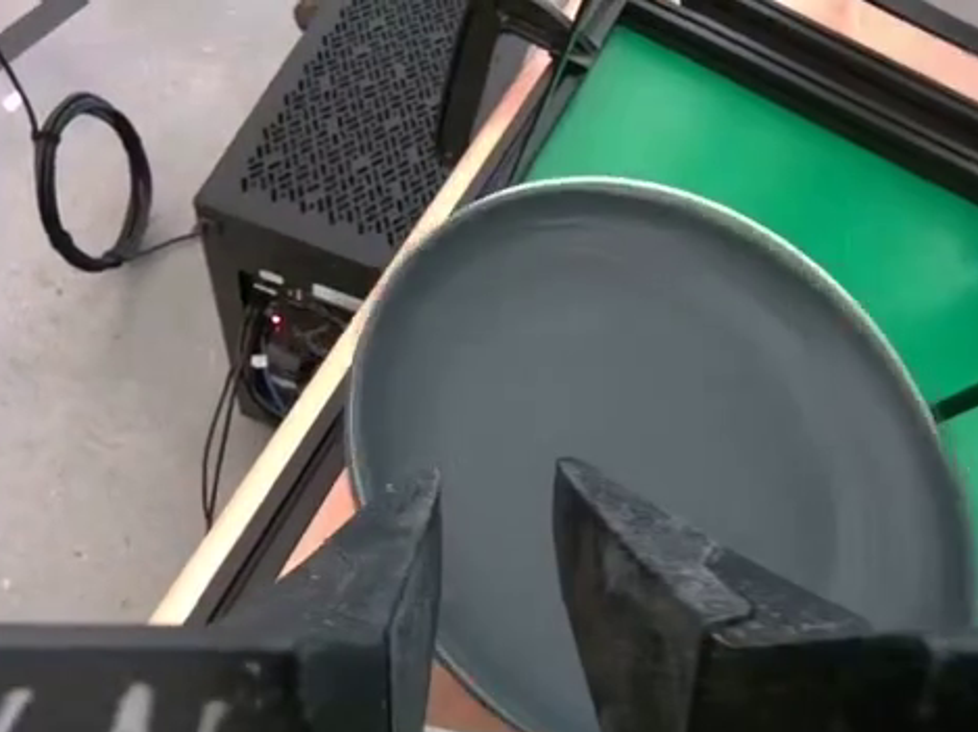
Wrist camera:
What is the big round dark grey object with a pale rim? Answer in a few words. A dinner plate
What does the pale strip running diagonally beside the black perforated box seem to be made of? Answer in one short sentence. It seems to be made of wood.
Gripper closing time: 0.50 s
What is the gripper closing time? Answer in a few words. 0.50 s
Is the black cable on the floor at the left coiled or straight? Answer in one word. Coiled
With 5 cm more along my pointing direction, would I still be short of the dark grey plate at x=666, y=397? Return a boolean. true
